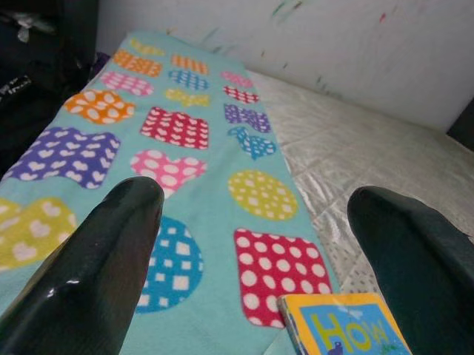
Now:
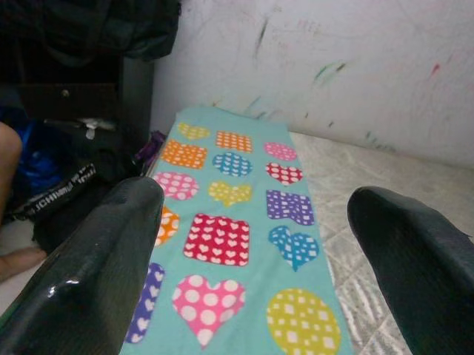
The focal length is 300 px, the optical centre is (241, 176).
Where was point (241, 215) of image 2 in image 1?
[200, 115]
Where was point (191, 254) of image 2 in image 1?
[149, 134]
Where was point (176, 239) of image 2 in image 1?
[132, 121]
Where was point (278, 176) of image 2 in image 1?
[235, 96]
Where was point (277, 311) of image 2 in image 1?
[238, 184]
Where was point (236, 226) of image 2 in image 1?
[195, 122]
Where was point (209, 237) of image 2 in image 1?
[168, 124]
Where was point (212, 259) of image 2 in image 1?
[171, 141]
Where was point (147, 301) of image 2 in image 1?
[103, 160]
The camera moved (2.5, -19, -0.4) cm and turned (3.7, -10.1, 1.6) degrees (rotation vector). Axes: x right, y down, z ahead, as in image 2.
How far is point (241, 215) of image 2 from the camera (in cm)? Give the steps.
Match in image 1: (200, 115)
Lens distortion: small
With the camera's turn undone = (200, 115) rotated by (-3.7, 10.1, -1.6) degrees = (252, 136)
Parallax in y = 136 - 215 = -79 px
Pixels from centre = 136 - 176 = -40 px
Depth = (focal length × move down - pixels from centre × move ahead) / parallax = (300 × (-19) - (-40) × (-0.4)) / (-79) = (-5700 - 16) / (-79) = -5716 / (-79) = 72.4 cm
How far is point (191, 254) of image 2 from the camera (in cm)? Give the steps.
Match in image 1: (149, 134)
Lens distortion: small
With the camera's turn undone = (149, 134) rotated by (-3.7, 10.1, -1.6) degrees = (204, 157)
Parallax in y = 157 - 254 = -97 px
Pixels from centre = 157 - 176 = -19 px
Depth = (focal length × move down - pixels from centre × move ahead) / parallax = (300 × (-19) - (-19) × (-0.4)) / (-97) = (-5700 - 7.6) / (-97) = -5707.6 / (-97) = 58.8 cm
